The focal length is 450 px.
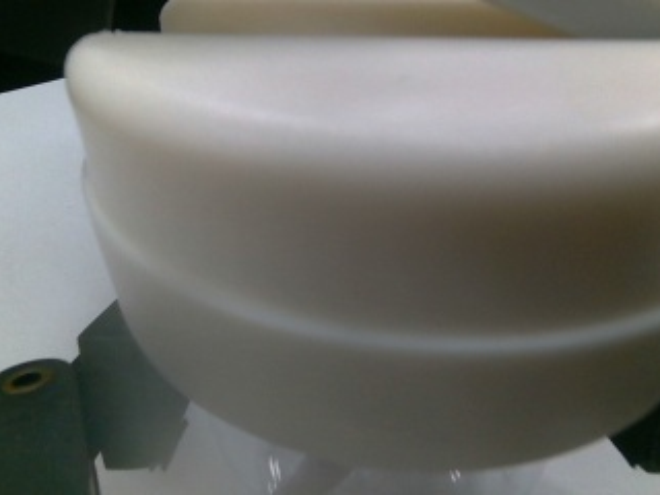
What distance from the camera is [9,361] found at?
0.515 ft

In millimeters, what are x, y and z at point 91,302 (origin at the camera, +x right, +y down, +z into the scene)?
(-96, 22, 181)

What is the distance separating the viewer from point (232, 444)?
134 millimetres

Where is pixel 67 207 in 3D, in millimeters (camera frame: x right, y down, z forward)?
(-138, -21, 235)

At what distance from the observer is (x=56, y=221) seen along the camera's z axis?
22.5 cm

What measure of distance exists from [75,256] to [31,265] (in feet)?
0.057

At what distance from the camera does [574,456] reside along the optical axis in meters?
0.134

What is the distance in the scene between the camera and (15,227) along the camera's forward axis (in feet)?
0.721

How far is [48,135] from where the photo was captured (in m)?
0.306

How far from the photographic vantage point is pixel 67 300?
18.1 centimetres

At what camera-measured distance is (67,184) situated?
10.02 inches

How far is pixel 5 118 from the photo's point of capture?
1.076 ft

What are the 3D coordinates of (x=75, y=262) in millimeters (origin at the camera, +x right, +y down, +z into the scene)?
(-113, 7, 199)
